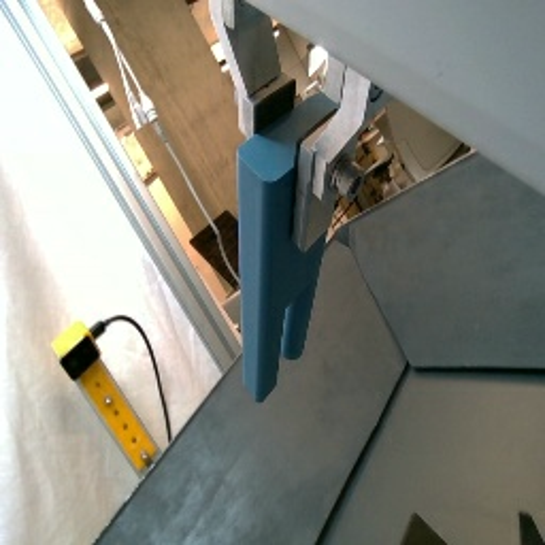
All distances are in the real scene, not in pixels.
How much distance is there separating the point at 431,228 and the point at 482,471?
0.247 meters

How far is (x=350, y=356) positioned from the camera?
0.499 metres

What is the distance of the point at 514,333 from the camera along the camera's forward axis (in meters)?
0.359

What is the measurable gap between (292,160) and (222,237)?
3.920ft

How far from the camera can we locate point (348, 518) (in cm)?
38.0

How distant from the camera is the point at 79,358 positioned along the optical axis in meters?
0.442

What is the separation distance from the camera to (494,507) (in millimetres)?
285

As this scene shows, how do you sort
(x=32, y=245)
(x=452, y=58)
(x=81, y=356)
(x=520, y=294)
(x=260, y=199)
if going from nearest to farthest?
(x=452, y=58) → (x=260, y=199) → (x=520, y=294) → (x=81, y=356) → (x=32, y=245)

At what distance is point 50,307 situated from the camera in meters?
0.482

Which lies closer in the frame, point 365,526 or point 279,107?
point 279,107

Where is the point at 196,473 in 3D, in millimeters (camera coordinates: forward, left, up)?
(426, 89, -192)

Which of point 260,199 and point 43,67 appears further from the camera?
point 43,67

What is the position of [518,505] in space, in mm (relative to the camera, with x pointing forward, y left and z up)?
(275, -210, -144)

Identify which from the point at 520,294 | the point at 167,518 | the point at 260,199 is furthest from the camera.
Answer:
the point at 167,518

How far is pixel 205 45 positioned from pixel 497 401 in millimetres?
3460

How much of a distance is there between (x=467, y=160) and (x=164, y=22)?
3318mm

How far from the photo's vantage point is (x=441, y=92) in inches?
2.53

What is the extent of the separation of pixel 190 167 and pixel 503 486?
9.769ft

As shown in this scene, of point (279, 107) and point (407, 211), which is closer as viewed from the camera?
point (279, 107)

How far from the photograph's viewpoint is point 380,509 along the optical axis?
1.179 ft

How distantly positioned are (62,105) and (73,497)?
444mm

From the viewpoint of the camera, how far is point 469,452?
0.335 meters

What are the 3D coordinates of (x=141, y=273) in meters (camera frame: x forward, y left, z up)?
(0.548, 0.205, 0.002)
